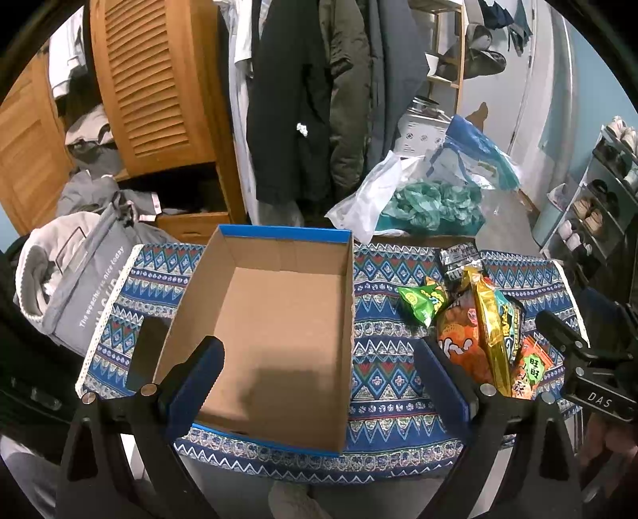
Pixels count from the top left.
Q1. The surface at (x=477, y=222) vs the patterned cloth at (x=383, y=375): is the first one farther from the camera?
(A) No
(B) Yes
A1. B

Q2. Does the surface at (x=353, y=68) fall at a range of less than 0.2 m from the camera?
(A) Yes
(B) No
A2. B

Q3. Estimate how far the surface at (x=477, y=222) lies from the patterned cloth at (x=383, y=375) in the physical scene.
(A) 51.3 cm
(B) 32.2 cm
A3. A

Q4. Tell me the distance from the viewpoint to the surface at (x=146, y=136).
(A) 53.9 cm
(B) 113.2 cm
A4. A

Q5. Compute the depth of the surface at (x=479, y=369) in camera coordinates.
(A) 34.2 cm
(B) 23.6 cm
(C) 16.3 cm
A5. B

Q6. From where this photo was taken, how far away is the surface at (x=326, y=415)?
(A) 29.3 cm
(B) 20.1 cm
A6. A

